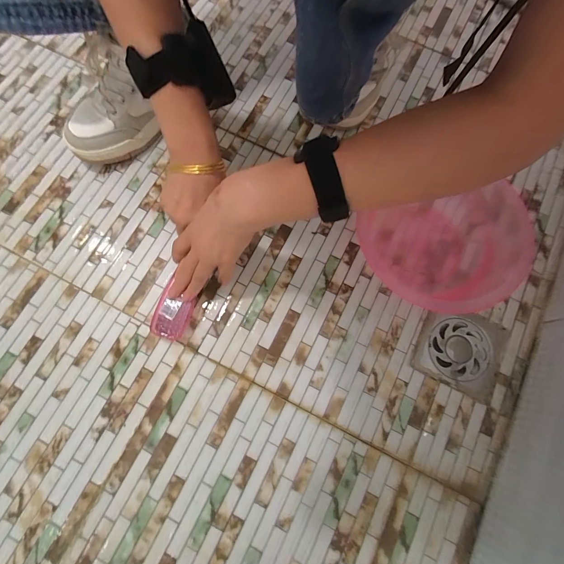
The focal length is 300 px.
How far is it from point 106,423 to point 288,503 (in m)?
0.23

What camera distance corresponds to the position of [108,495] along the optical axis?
12.50 inches

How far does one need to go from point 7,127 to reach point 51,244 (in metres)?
0.21

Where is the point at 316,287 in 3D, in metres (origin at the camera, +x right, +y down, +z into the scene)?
(0.046, 0.008, 0.399)

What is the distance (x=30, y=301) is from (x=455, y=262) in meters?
0.56

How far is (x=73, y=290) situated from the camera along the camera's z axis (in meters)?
0.38

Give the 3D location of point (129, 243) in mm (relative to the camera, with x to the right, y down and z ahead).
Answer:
(-207, -51, 401)

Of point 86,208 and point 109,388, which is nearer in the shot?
point 109,388

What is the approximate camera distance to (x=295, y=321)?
384 millimetres

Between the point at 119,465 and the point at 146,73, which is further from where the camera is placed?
the point at 119,465

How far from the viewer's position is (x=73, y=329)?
1.204 feet

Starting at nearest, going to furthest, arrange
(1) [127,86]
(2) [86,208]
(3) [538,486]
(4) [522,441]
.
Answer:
(3) [538,486] < (4) [522,441] < (1) [127,86] < (2) [86,208]

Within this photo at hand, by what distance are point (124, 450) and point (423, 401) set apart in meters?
0.36

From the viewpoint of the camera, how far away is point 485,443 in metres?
0.35

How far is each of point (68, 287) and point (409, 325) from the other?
17.53 inches

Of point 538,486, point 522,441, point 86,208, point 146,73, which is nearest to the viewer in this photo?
point 146,73

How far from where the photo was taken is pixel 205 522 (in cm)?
31.7

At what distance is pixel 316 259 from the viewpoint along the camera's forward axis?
1.346ft

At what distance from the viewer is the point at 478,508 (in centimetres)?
33.3

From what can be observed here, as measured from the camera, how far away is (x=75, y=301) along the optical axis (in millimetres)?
377

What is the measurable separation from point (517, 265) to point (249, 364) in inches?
12.98

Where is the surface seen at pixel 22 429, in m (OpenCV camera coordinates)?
(-0.303, 0.173, 0.332)
